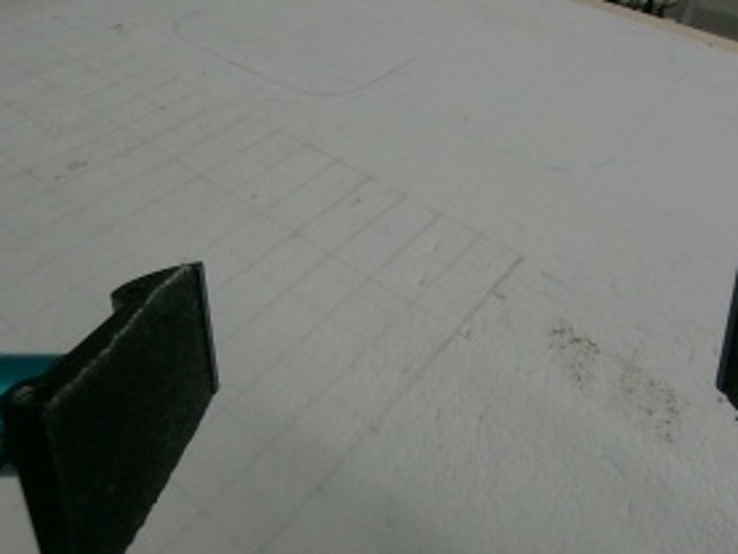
- Estimate the real-world distance between the spot at pixel (728,416) and the spot at pixel (142,86). Use a full sentence.
- The direct distance between the spot at pixel (728,416) and the spot at pixel (142,86) works out to 0.307 m.
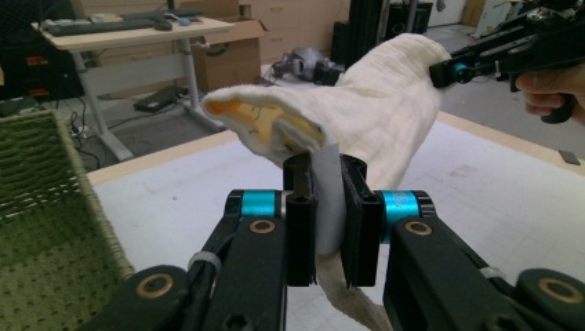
- Estimate the real-world distance between the spot at pixel (166,137) and the spot at pixel (271,79). Use a full sentence.
- The direct distance between the spot at pixel (166,137) and the spot at pixel (271,79) works out to 1.180 m.
